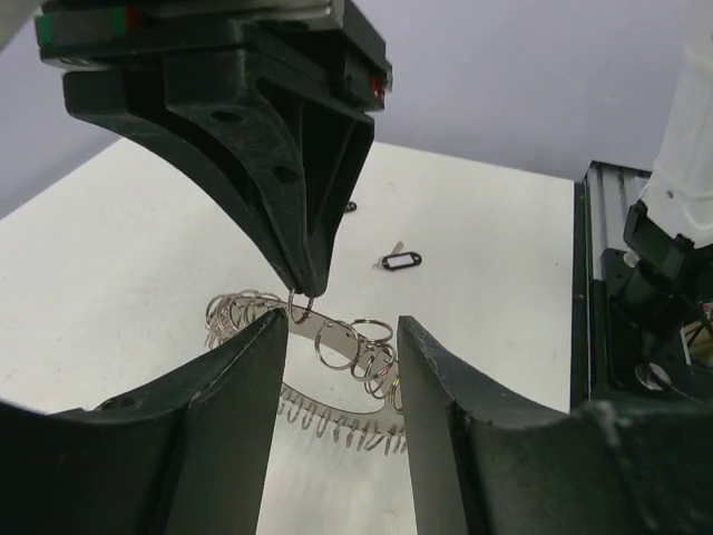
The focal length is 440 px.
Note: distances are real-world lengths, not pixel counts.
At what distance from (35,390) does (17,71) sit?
415mm

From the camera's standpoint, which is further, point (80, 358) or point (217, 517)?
point (80, 358)

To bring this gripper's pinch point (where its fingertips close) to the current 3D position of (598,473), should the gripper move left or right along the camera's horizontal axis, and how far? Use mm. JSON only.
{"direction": "right", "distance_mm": 23}

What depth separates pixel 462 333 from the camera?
0.45 m

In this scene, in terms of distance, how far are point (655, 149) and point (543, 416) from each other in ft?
2.38

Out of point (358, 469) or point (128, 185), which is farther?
point (128, 185)

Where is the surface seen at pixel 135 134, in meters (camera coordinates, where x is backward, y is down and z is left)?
(-0.121, -0.038, 0.061)

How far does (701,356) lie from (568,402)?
154 mm

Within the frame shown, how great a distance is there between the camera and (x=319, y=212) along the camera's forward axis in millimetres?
173

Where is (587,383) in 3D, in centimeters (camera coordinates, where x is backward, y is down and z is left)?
(-41.2, 10.6, -22.1)

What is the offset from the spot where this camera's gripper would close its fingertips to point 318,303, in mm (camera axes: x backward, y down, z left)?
(-321, 16, 34)

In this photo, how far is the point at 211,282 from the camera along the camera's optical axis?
492mm

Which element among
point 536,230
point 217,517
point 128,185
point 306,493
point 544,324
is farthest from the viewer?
point 128,185

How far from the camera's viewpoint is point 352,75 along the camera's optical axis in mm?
140

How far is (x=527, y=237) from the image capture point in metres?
0.55

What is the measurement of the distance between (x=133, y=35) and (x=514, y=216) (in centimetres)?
55.1

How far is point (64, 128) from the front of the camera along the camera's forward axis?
24.72 inches

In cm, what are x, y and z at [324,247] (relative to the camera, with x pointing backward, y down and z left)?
(-19.2, -1.1, 1.3)

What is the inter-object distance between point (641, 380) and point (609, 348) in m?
0.04

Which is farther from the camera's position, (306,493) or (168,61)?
(306,493)

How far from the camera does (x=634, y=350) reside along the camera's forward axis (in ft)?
1.40

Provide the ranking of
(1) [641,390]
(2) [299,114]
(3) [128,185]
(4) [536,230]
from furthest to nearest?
1. (3) [128,185]
2. (4) [536,230]
3. (1) [641,390]
4. (2) [299,114]

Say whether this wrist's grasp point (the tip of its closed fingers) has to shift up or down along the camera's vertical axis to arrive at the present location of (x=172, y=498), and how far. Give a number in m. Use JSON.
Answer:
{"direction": "down", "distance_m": 0.017}

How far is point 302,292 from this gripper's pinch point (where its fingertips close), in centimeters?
5.2

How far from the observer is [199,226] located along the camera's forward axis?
55.9 cm

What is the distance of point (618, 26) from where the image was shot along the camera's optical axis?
21.46 inches

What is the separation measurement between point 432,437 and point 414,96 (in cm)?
69.0
